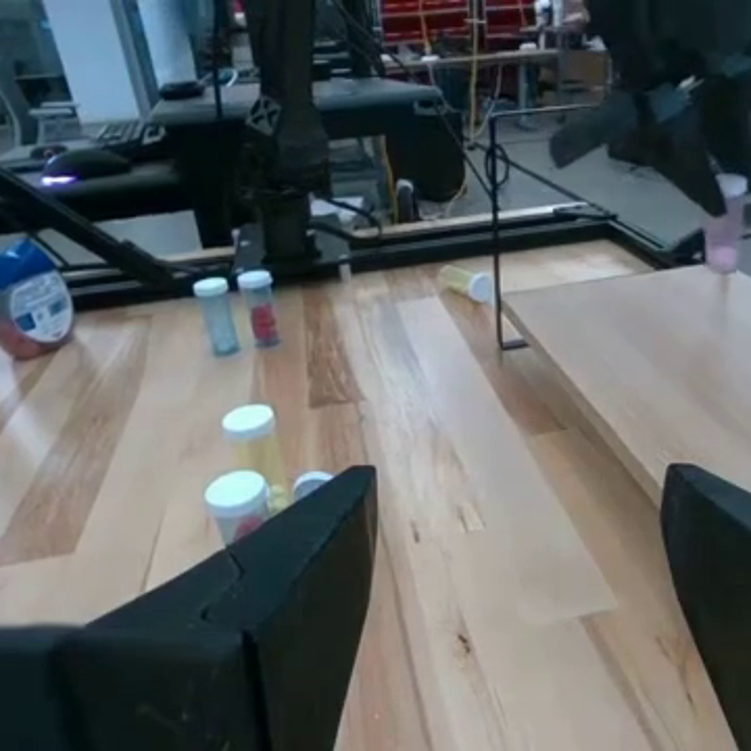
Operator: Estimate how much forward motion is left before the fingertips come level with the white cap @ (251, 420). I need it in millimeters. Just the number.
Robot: 225
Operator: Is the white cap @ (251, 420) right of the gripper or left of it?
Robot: left
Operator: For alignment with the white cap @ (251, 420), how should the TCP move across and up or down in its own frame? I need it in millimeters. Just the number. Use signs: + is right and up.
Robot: -121, -88
